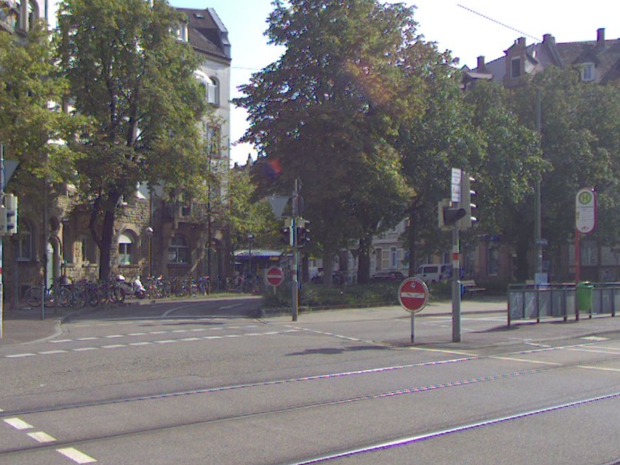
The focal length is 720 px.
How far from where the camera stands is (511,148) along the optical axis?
1371 inches

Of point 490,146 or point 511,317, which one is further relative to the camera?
point 490,146

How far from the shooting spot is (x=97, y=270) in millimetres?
33590

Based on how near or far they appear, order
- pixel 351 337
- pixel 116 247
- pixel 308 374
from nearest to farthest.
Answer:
1. pixel 308 374
2. pixel 351 337
3. pixel 116 247

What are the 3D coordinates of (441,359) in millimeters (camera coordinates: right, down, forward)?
(1998, 1935, 11828)

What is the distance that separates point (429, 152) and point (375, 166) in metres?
5.88

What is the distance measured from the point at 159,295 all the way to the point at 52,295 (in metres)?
10.3

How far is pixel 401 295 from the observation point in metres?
15.0

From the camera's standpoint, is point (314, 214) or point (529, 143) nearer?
point (314, 214)

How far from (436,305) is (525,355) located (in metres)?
14.5

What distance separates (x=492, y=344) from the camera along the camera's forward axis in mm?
14074

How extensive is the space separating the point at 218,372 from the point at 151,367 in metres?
1.07

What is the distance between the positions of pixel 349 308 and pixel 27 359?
52.7 feet

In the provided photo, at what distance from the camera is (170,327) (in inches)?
669

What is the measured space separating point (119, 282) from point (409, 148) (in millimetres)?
15274

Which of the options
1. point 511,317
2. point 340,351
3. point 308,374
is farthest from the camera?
point 511,317

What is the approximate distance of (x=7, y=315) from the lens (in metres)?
18.6

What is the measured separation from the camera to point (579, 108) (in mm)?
43622

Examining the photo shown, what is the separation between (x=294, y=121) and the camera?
28587mm

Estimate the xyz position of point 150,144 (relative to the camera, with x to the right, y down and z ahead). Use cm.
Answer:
(-753, -401, 3312)

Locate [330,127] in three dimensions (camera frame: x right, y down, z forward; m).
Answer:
(0.66, -3.70, 27.16)

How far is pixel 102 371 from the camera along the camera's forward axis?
9344mm
